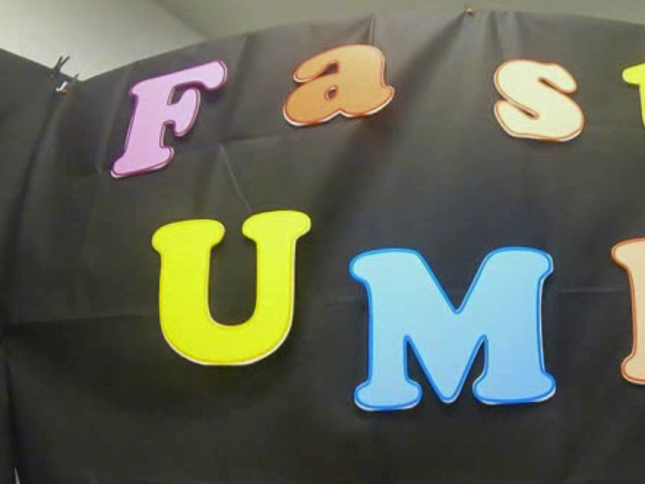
closer to viewer the spot at pixel column 435, row 180 vs the spot at pixel column 144, row 145:
spot at pixel column 435, row 180
closer: the spot at pixel column 244, row 303 or the spot at pixel column 281, row 478:
spot at pixel column 281, row 478
est. distance the spot at pixel column 435, row 180 to the spot at pixel column 508, row 402 (mm):
498
the spot at pixel column 471, row 293 depth (from camera) (mm):
805
viewer distance to the spot at pixel column 508, row 402 (mm):
719
line length the spot at pixel column 244, row 303 to the spot at pixel column 144, row 145 (mm):
527
